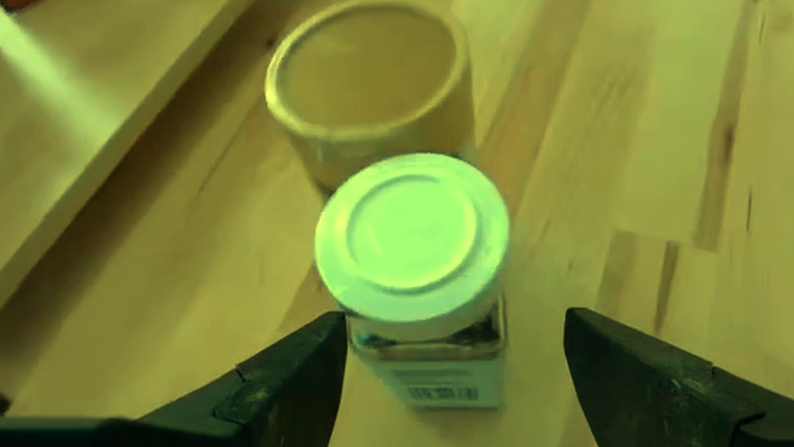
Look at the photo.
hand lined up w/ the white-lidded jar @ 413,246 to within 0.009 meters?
No.
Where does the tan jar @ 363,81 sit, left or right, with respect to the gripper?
left
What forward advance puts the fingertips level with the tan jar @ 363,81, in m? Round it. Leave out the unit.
0.05
